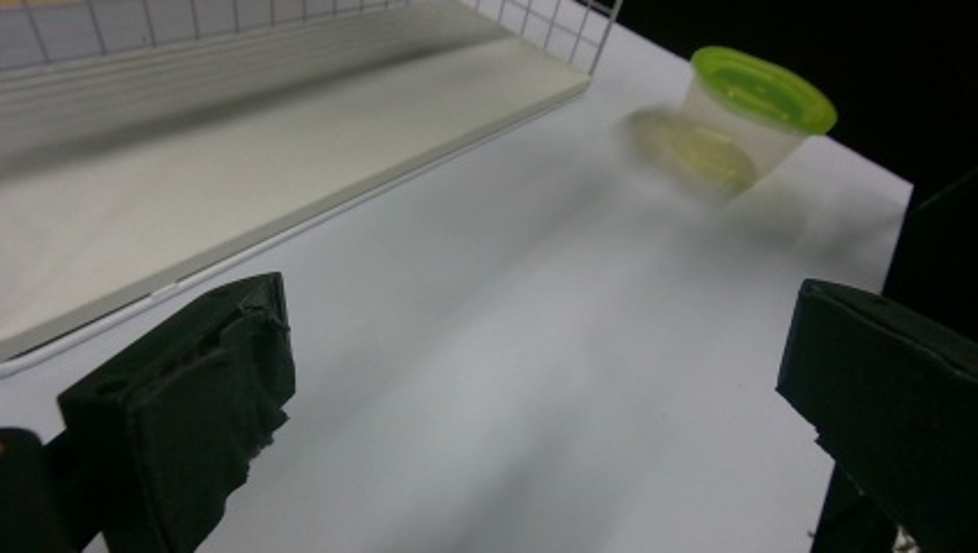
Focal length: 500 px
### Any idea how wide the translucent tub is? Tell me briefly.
Looks like 8.0 cm.

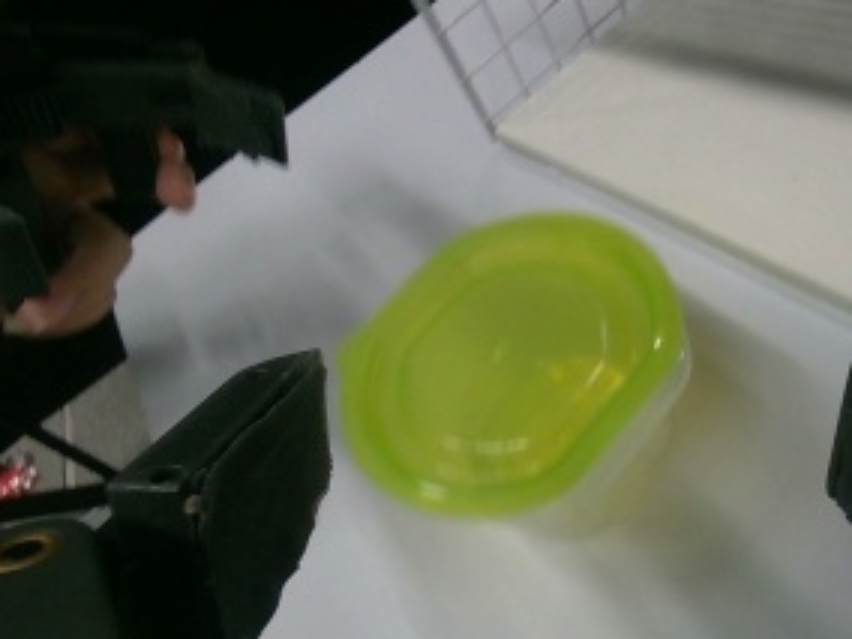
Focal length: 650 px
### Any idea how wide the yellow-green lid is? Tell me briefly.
Looks like 10.0 cm.

